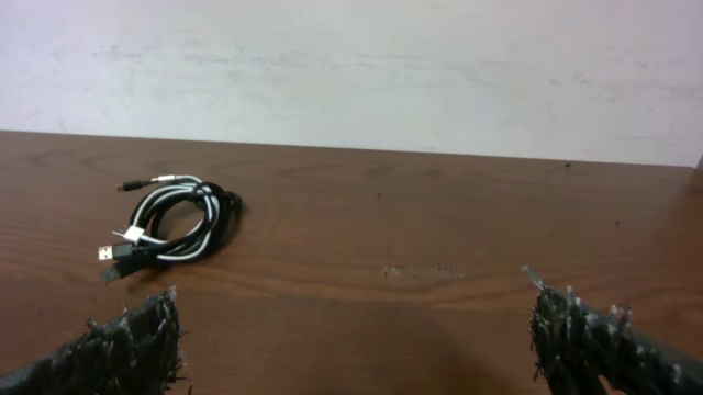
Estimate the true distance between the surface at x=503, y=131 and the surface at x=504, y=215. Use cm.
19.6 centimeters
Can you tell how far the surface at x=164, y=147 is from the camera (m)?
0.592 meters
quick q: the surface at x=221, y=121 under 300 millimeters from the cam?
no
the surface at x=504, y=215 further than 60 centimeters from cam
no
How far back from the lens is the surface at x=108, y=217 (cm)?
41.4 centimeters
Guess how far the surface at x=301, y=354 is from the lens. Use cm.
27.0 centimeters
